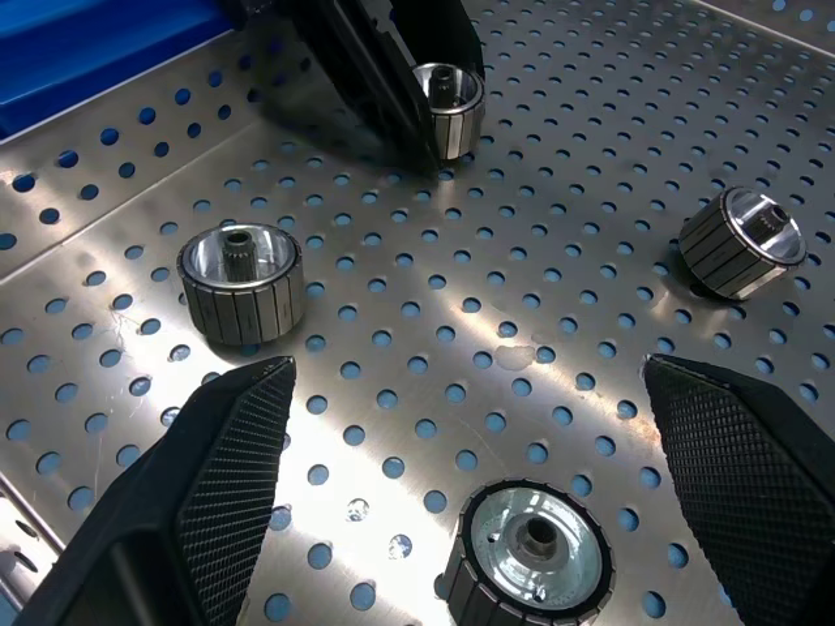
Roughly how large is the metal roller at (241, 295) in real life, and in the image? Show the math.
Actual size ≈ 4.2 cm
Endpoints: (236, 224), (246, 344)
Size in the image = √((246 - 236)² + (344 - 224)²) = 120 px
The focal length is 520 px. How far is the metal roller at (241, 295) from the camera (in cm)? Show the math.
Distance from the camera = focal length · actual size / size in the image = 520 · 4.2 / 120 = 18.2 cm
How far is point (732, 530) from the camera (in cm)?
7.4
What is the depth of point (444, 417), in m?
0.175
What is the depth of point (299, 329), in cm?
18.8
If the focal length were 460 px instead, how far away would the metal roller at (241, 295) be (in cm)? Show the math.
Distance from the camera = focal length · actual size / size in the image = 460 · 4.2 / 120 = 16.1 cm
